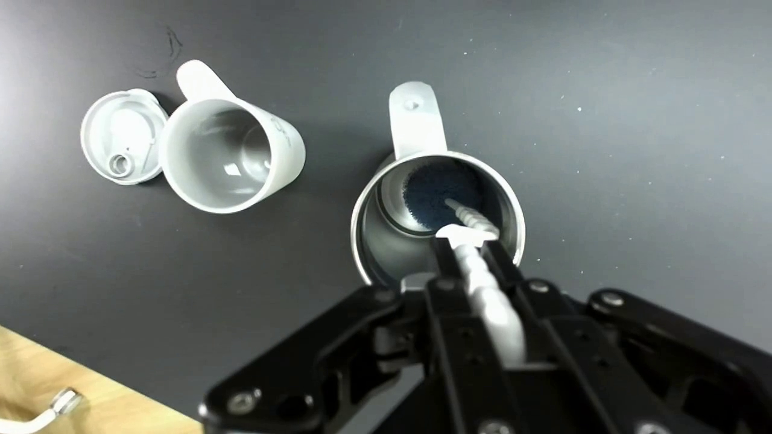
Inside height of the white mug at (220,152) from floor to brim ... 122 mm
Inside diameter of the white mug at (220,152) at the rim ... 77 mm
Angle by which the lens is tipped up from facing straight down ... 10 degrees
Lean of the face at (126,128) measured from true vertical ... 88 degrees
